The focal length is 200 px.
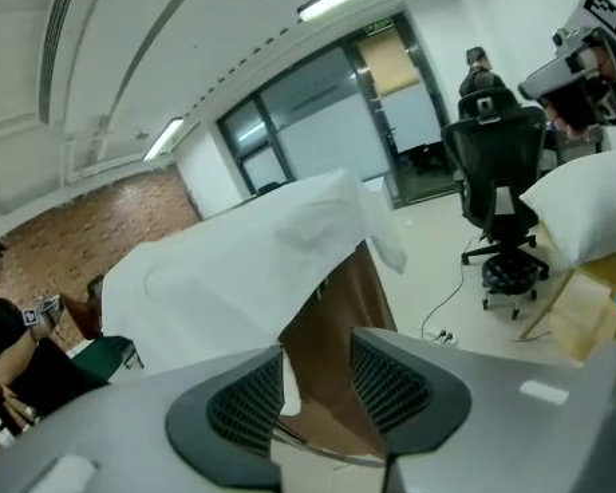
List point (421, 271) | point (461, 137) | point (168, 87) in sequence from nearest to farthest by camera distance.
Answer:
point (461, 137) → point (421, 271) → point (168, 87)

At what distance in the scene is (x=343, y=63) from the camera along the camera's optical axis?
215.8 centimetres

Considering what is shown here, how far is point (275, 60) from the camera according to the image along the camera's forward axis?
2.152m

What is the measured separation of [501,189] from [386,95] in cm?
227.6

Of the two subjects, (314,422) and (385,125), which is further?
(385,125)

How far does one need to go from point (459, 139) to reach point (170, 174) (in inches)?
187.56

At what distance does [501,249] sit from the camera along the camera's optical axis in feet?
3.573

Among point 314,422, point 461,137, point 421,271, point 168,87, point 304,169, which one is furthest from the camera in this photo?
point 304,169

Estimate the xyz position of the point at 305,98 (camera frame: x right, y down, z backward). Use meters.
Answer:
(-0.045, -2.227, -2.616)

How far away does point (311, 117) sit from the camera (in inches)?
107.61

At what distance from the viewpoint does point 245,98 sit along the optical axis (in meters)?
2.889

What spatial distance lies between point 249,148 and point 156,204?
2.118m

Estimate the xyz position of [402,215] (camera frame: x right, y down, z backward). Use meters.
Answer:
(1.315, -0.432, -2.635)

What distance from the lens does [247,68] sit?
7.361 ft

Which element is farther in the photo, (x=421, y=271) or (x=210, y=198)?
(x=210, y=198)

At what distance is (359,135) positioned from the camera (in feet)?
8.585

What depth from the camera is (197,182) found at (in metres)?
3.782

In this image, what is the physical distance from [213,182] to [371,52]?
342.6 cm

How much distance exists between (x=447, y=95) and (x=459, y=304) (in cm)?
232.6

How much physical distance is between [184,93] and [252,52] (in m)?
1.141

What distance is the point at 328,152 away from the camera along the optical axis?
291.0 centimetres

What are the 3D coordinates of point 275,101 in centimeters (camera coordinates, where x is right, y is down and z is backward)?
(-54.7, -233.1, -279.4)

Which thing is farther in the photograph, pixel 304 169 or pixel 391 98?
pixel 304 169
